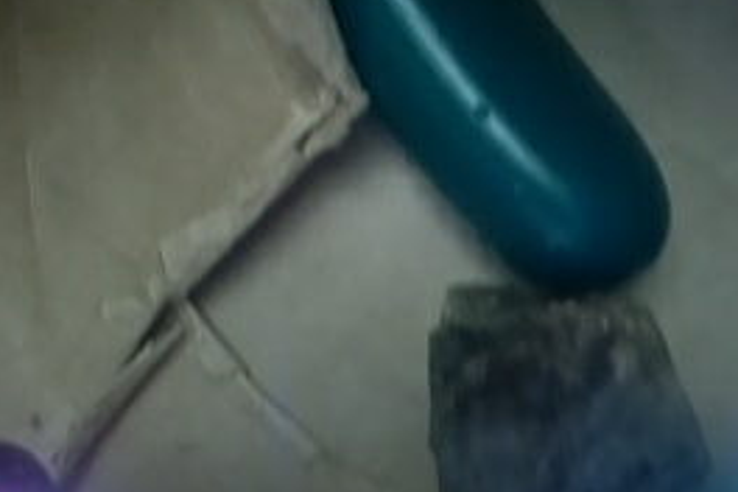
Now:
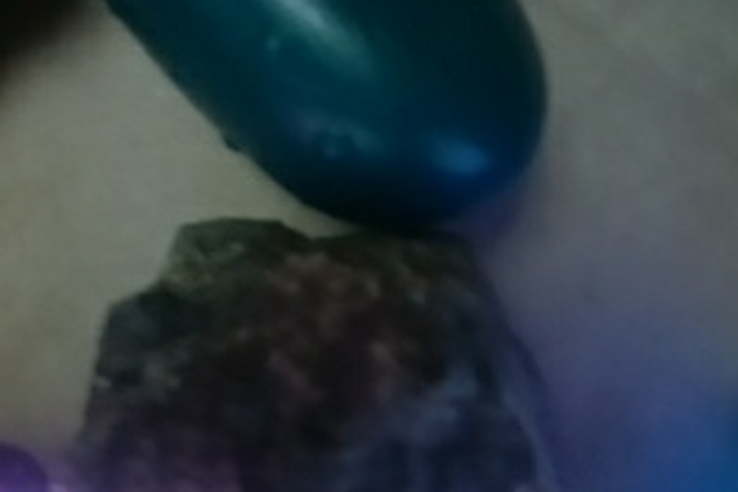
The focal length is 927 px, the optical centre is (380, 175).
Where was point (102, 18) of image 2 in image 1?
[390, 153]
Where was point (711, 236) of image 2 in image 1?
out of view
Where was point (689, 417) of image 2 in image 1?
out of view
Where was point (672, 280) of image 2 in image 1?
out of view
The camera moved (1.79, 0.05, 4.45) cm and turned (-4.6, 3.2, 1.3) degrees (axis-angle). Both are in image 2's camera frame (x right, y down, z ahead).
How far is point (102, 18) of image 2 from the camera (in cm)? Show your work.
In image 1: (390, 153)
Lens distortion: small
With the camera's turn undone = (390, 153) rotated by (4.6, -3.2, -1.3) degrees = (337, 79)
Parallax in x = 337 − 102 = 235 px
Pixels from centre = 337 − 380 = -43 px
Depth = (focal length × move right − pixels from centre × move ahead) / parallax = (927 × 1.79 − (-43) × 4.45) / 235 = (1659.33 − (-191.35)) / 235 = 1850.68 / 235 = 7.9 cm
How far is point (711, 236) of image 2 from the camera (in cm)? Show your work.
In image 1: out of view, so can't triangulate
Depth ≈ 7.4 cm
